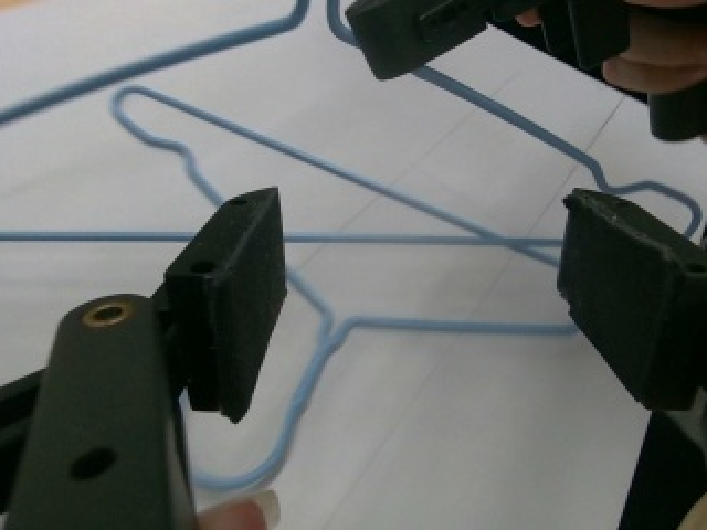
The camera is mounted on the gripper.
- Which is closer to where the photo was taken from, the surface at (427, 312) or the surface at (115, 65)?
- The closer one is the surface at (427, 312).
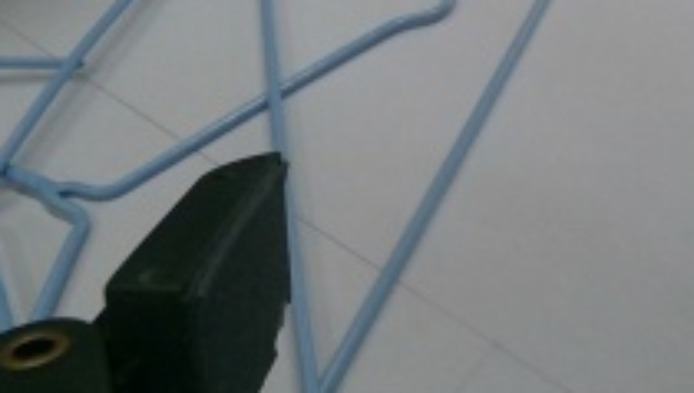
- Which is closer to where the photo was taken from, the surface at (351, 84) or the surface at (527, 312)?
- The closer one is the surface at (527, 312).
